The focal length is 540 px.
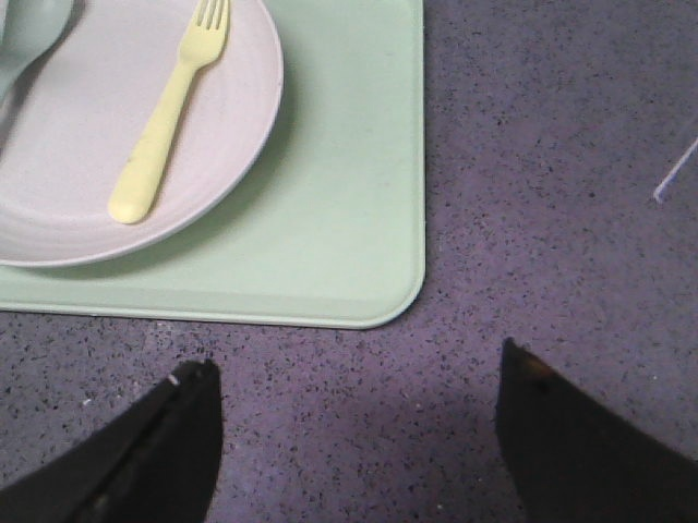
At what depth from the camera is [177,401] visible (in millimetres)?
93

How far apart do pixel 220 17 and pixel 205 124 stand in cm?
7.5

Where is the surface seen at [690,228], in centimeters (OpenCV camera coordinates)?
(19.1, -1.1, 30.0)

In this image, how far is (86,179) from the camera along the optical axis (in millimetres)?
310

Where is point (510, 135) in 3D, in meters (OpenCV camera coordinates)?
(0.101, -0.070, 0.331)

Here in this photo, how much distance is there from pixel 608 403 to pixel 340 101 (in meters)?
0.225

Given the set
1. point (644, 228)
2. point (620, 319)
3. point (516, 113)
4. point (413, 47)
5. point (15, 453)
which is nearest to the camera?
point (15, 453)

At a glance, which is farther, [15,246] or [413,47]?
[413,47]

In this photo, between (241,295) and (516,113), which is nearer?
(241,295)

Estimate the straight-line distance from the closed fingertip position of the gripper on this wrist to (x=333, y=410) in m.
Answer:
0.145

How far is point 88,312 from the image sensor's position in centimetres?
27.0

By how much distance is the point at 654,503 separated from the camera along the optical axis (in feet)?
0.204

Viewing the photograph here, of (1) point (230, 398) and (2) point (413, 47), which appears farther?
(2) point (413, 47)

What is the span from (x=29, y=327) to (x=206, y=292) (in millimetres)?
89

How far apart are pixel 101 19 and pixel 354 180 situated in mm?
210

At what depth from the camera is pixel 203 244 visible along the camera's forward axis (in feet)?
0.960

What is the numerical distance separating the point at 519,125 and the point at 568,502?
0.939 feet

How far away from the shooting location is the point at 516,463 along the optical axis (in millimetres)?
106

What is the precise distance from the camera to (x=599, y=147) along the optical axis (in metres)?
0.326

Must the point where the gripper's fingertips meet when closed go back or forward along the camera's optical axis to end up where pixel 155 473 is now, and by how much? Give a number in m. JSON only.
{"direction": "back", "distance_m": 0.033}

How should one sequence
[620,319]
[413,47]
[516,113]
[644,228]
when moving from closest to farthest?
[620,319] → [644,228] → [516,113] → [413,47]

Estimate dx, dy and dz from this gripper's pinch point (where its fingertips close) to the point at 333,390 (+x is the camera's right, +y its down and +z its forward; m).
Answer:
(-0.009, 0.036, 0.142)

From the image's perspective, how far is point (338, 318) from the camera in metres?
0.268

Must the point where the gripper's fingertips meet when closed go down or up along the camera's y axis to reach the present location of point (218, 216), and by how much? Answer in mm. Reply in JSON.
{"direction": "up", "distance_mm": 50}

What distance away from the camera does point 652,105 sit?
0.342 metres

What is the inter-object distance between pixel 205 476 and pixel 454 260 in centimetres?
20.7

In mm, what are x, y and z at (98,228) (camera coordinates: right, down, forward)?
(-135, -11, 296)
